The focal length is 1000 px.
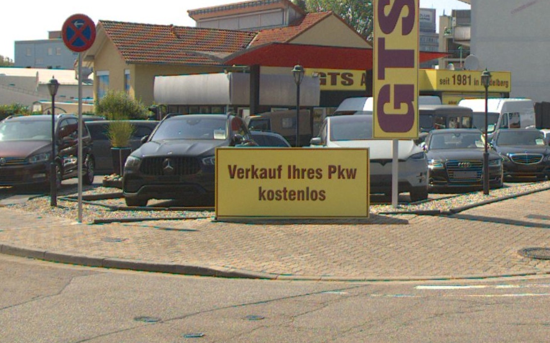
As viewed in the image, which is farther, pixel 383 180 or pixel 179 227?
pixel 383 180

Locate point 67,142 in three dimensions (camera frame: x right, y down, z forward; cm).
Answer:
(-455, -62, 2288)

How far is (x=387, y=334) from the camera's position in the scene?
25.4ft

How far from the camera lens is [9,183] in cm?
2176

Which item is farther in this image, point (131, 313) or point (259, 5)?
point (259, 5)

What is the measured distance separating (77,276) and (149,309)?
258cm

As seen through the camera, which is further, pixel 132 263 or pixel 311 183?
pixel 311 183

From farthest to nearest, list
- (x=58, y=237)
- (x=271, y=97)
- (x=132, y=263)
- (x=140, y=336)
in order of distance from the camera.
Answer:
1. (x=271, y=97)
2. (x=58, y=237)
3. (x=132, y=263)
4. (x=140, y=336)

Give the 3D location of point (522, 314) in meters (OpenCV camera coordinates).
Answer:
(2.14, 1.19, 8.56)

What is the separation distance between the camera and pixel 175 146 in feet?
60.5

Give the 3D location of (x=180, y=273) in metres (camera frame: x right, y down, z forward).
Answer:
(-1.09, 1.13, 11.98)

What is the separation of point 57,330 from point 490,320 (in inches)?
137

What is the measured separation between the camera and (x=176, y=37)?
5734 cm

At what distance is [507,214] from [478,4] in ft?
168

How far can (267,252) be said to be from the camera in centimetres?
1297

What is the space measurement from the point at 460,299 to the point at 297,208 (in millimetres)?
6226

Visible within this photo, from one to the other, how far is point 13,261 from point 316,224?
434 centimetres

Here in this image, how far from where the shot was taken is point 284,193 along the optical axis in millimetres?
15600

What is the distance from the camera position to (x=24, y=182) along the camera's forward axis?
2174cm

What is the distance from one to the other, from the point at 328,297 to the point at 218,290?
1190 mm

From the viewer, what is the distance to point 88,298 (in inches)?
383

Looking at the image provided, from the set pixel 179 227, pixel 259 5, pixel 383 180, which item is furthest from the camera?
pixel 259 5

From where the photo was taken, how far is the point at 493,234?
13788 mm
